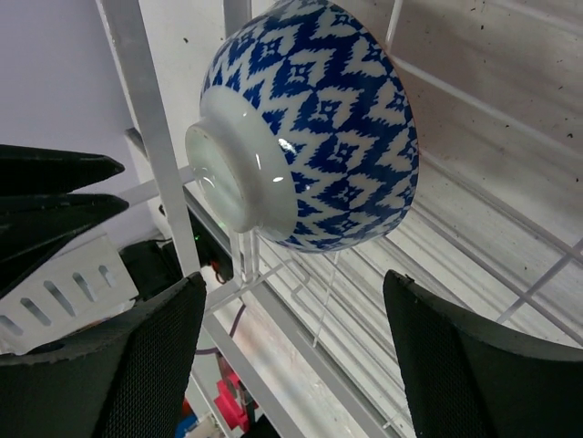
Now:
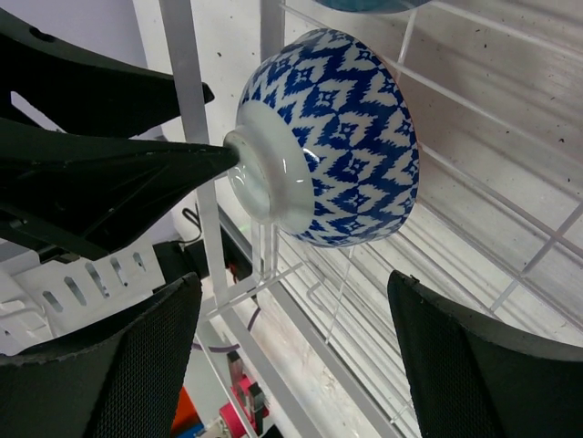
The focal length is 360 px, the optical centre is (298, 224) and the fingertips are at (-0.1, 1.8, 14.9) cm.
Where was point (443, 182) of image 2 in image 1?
[434, 180]
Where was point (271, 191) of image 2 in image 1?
[245, 193]
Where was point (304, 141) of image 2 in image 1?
[278, 128]
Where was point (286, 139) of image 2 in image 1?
[256, 127]
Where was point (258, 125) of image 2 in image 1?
[222, 115]
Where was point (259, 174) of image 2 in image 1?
[228, 174]
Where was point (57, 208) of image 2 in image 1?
out of view
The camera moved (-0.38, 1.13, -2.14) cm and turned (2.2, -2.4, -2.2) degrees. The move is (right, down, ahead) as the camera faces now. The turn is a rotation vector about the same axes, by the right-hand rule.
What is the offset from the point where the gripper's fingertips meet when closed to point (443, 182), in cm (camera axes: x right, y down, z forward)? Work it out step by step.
Match in image 1: (434, 180)
Lens distortion: small
Corrected for the turn = (434, 180) rotated by (-2.2, 2.4, 2.2) degrees = (452, 199)
Shift in y = 199 - 182 = 17 px
Pixels from centre = 199 - 224 = -25 px
Depth = (focal length * move down - pixels from centre * move ahead) / shift = (360 * 1.13 - (-25) * (-2.14)) / 17 = (406.8 - 53.5) / 17 = 353.3 / 17 = 20.8 cm
Right of the camera = (x - centre x) * depth / focal length = (443 - 298) * 20.8 / 360 = 8.4 cm
Down from the camera = (y - centre y) * depth / focal length = (182 - 224) * 20.8 / 360 = -2.4 cm
Offset = (right, down, depth) - fingertips = (8.4, -2.4, 20.8) - (-0.1, 1.8, 14.9) = (8.5, -4.2, 5.9) cm
Would the fingertips close on that exact spot? no
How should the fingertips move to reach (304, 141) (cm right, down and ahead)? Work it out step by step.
Match in image 1: (278, 128)
Lens distortion: small
Corrected for the turn = (278, 128) rotated by (-2.2, 2.4, 2.2) degrees = (297, 142)
Shift in x = 297 - 304 = -7 px, too small to triangulate
Depth: about 14.6 cm
Right of the camera = (x - centre x) * depth / focal length = (304 - 298) * 14.6 / 360 = 0.2 cm
Down from the camera = (y - centre y) * depth / focal length = (141 - 224) * 14.6 / 360 = -3.4 cm
Offset = (right, down, depth) - fingertips = (0.2, -3.4, 14.6) - (-0.1, 1.8, 14.9) = (0.3, -5.2, -0.3) cm
Would the fingertips close on that exact spot? no
